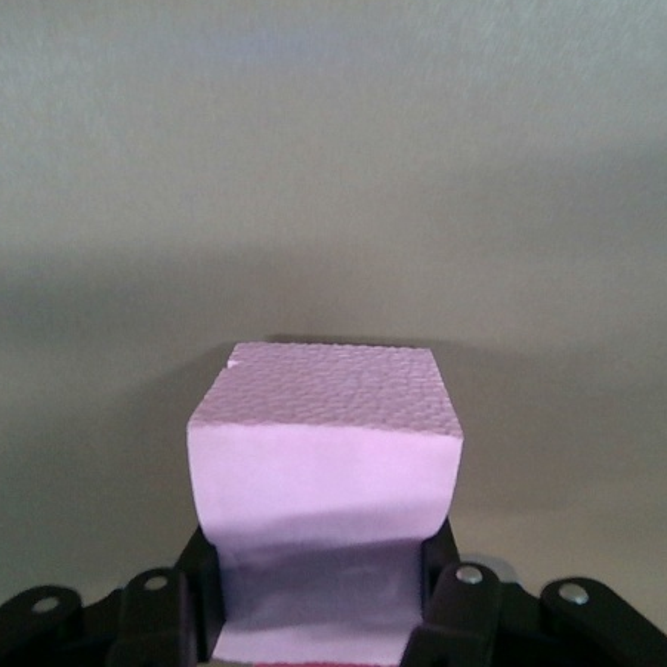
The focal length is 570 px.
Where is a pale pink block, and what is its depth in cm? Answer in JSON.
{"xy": [324, 445], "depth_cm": 11.8}
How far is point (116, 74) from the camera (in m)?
0.161
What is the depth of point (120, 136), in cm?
16.6
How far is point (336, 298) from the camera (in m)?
0.181
